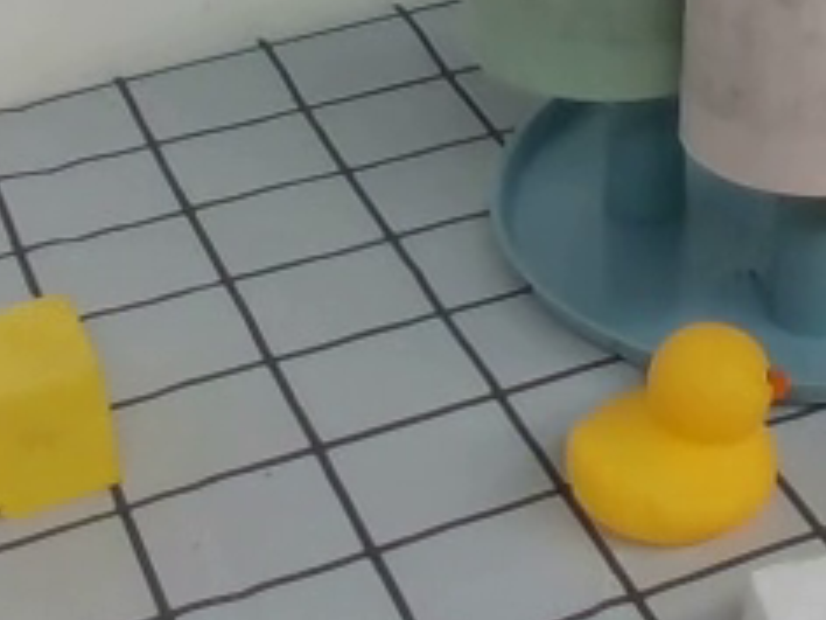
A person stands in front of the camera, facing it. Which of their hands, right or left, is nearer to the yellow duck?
Left
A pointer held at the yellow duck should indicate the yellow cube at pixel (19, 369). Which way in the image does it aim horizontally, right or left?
Left
